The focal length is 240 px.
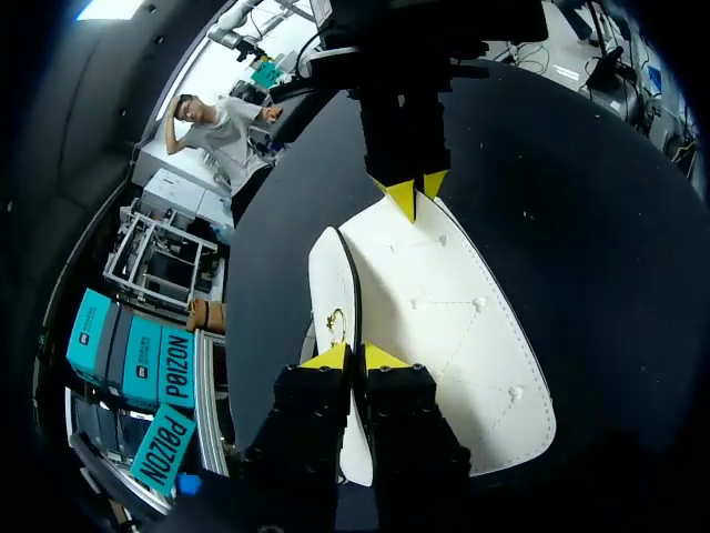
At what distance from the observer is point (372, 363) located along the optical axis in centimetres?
9.3

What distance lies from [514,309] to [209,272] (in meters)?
4.19

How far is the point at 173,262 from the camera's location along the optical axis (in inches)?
107.33

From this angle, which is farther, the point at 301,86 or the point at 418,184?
the point at 418,184

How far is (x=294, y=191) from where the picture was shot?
426 millimetres

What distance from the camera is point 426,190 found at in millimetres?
160

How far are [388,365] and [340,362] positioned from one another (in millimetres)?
22

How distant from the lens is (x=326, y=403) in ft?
0.23

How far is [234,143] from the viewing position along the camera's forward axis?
1226 mm

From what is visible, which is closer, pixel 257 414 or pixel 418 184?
pixel 418 184

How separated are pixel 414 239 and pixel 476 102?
0.621ft

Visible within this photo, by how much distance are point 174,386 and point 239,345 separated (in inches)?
23.06

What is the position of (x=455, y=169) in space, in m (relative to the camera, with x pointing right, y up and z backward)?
(0.093, 0.087, -0.190)

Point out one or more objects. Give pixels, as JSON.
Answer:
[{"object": "small gold clasp", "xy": [331, 325]}]

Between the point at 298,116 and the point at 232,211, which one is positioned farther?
the point at 232,211

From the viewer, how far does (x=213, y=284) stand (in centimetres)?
331.6

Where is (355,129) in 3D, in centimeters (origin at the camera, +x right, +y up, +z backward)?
(0.2, 22.4, -34.6)

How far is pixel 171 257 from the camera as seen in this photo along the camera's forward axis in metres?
2.73
